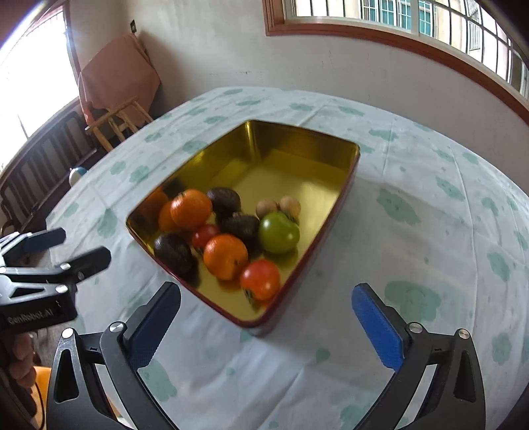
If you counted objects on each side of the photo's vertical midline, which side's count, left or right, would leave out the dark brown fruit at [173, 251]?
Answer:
right
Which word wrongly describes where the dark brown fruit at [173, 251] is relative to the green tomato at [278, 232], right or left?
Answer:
right
